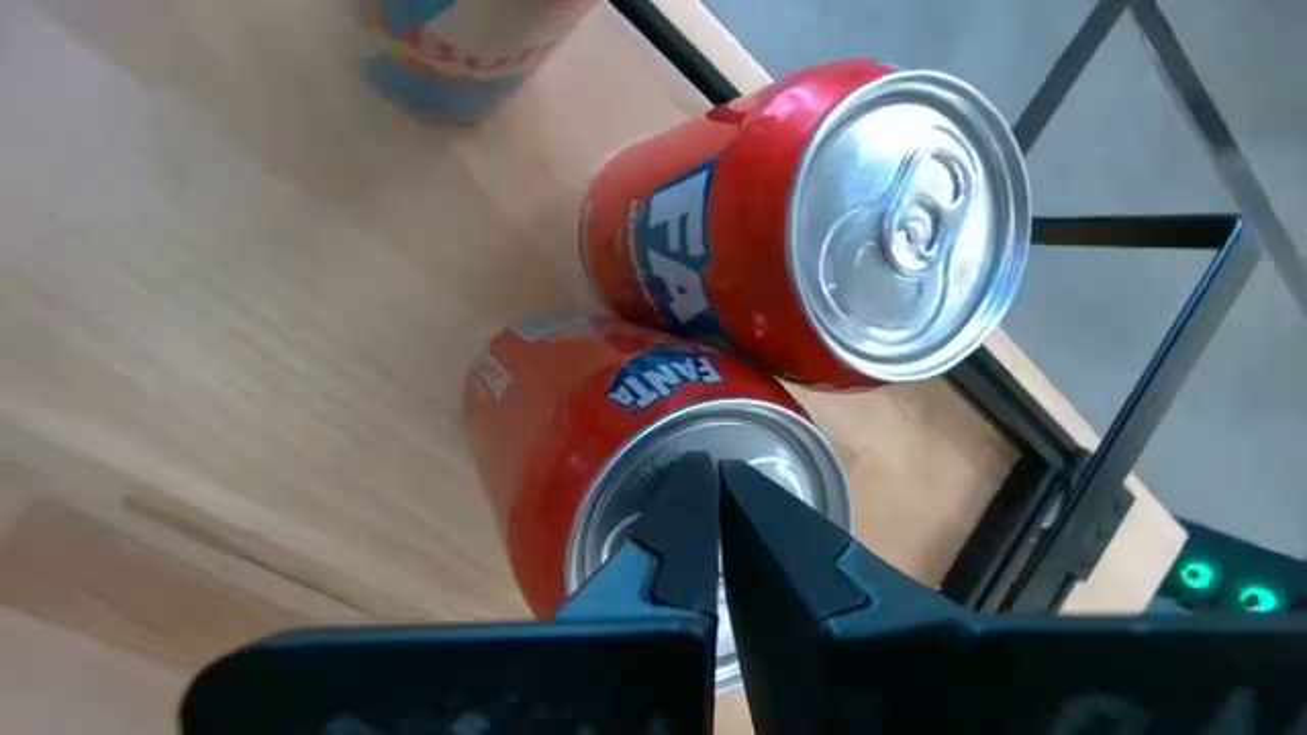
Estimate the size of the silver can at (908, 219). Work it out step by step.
True size ≈ 5.6 cm
Edges: (908, 72), (908, 380)
Size in pixels = 380 - 72 = 308 px
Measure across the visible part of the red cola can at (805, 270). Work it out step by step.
True size ≈ 5.8 cm
Edges: (805, 72), (805, 382)
Size in pixels = 382 - 72 = 310 px
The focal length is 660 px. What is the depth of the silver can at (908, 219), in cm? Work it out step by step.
Distance = focal length · true size / size in pixels = 660 · 5.6 / 308 = 12.0 cm
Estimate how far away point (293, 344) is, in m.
0.195
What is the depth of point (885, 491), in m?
0.351
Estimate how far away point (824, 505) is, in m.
0.128
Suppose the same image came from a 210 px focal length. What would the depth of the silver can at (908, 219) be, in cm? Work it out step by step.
Distance = focal length · true size / size in pixels = 210 · 5.6 / 308 = 3.8 cm
